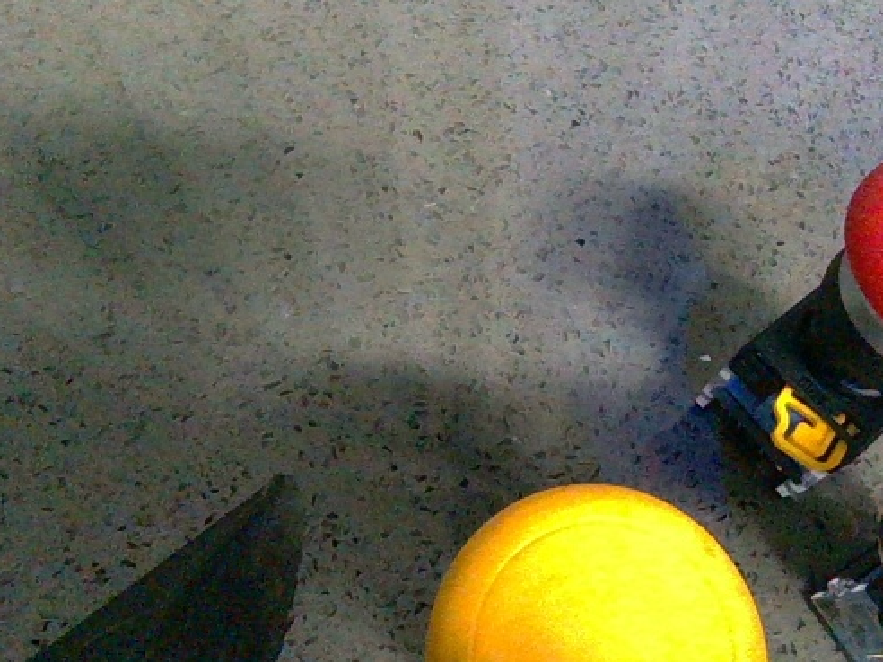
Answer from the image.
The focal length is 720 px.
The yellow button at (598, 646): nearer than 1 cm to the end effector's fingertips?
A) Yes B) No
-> B)
